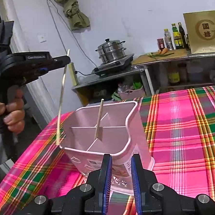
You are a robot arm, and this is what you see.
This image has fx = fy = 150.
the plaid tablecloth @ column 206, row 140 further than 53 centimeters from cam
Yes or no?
no
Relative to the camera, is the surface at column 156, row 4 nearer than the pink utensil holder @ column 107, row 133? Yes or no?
no
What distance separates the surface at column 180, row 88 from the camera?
Roughly 136.8 centimeters from the viewpoint.
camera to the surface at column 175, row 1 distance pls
About 104.8 centimeters from the camera.
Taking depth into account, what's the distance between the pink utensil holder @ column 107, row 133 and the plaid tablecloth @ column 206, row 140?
About 21.7 centimeters, straight-line.
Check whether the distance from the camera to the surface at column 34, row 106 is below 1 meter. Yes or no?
no
